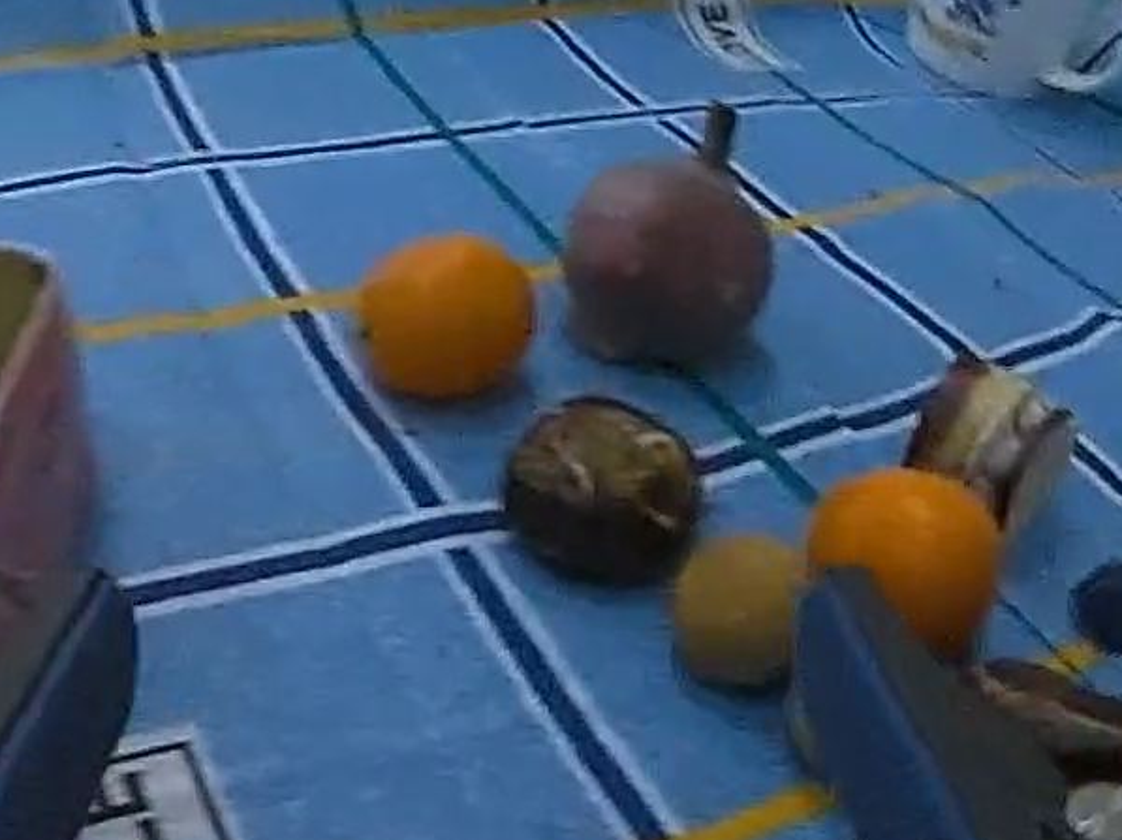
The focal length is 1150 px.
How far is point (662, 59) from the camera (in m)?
0.437
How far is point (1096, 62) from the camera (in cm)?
44.6
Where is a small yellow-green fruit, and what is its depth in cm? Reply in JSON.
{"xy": [739, 585], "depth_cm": 18.8}
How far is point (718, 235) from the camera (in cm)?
25.4
